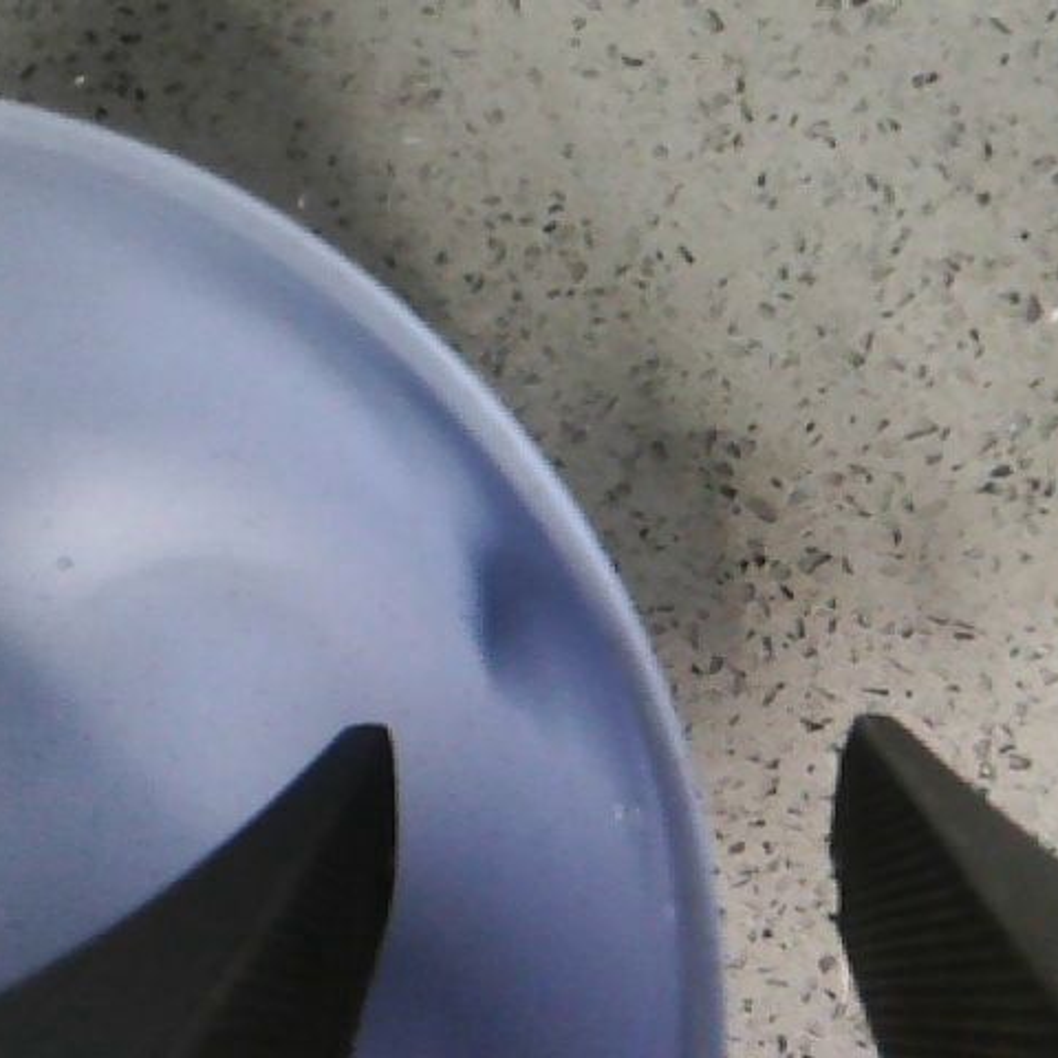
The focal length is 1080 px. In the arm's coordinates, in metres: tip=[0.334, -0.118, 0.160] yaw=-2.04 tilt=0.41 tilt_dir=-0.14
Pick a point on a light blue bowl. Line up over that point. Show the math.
Light blue bowl: at (232, 523)
Where the gripper would land: (636, 799)
Error right in the picture ≈ -0.060 m
Error up in the picture ≈ 0.032 m
Picture right, in the arm's axes = (cos(yaw), sin(yaw)) = (cos(-2.04), sin(-2.04)) = (-0.452, -0.892)
Picture up, in the arm's axes = (-sin(yaw), cos(yaw)) = (0.892, -0.452)
Move = error right × picture right + error up × picture up = -0.060 × (-0.452, -0.892) + 0.032 × (0.892, -0.452) = (0.056, 0.039) m
New position = tip + move = (0.334, -0.118) + (0.056, 0.039) = (0.390, -0.079) m
Length of the move = √(0.056² + 0.039²) = 0.068 m
Lined up already (within 0.02 m)? 0.068 ≥ 0.02, so no
